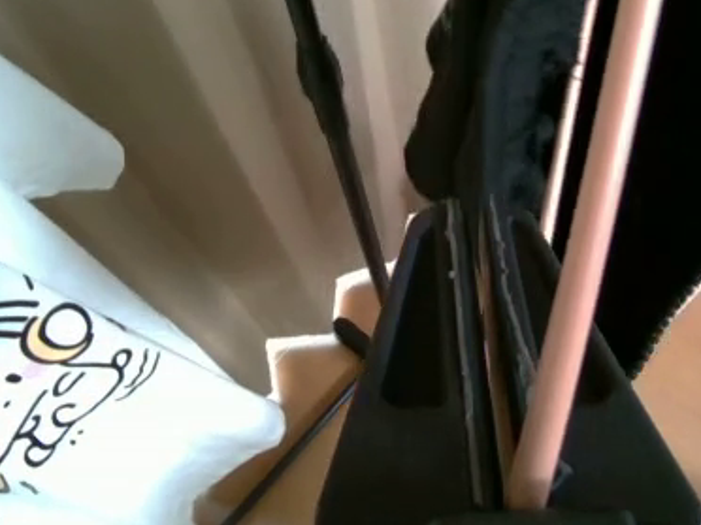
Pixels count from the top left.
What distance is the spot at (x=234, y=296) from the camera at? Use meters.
1.065 meters

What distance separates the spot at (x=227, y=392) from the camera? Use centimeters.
69.4 centimeters

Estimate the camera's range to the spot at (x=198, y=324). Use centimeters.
90.0 centimeters

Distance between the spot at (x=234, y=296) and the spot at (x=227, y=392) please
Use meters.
0.385 meters

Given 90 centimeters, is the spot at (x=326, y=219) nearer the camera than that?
no

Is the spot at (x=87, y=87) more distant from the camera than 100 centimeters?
no

